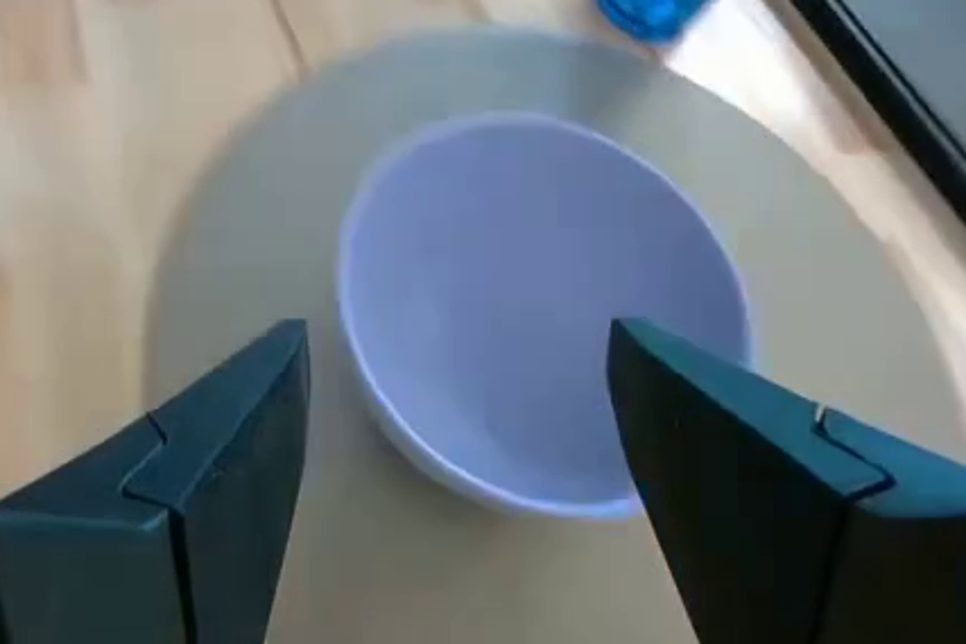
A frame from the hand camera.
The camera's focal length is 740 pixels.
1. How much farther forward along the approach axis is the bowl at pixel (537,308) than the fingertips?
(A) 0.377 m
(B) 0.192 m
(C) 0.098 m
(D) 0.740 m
B
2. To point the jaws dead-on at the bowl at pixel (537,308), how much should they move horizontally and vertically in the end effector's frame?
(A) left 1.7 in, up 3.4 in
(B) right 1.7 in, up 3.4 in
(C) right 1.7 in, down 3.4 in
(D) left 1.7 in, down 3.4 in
C
